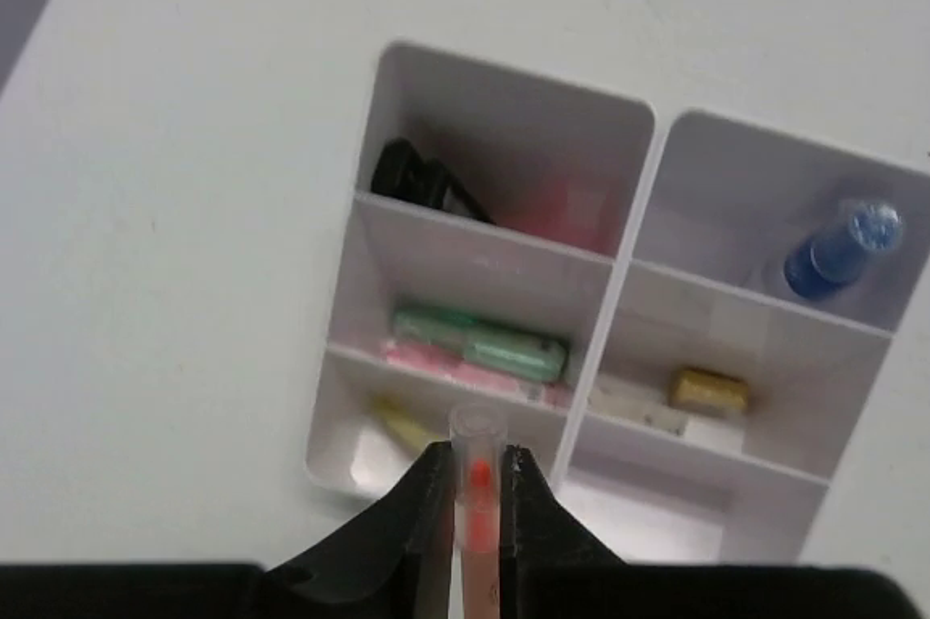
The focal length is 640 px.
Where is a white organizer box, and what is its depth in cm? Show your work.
Position in the image: (682, 207)
Endpoints: (342, 259), (872, 383)
Size in pixels = sqrt((872 - 342)^2 + (383 - 259)^2) = 544 px
Real size ≈ 19.2 cm
Distance from the camera = focal length * real size / size in pixels = 640 * 19.2 / 544 = 22.6 cm
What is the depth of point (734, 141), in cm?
20.9
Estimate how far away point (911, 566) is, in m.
0.307
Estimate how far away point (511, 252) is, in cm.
22.4
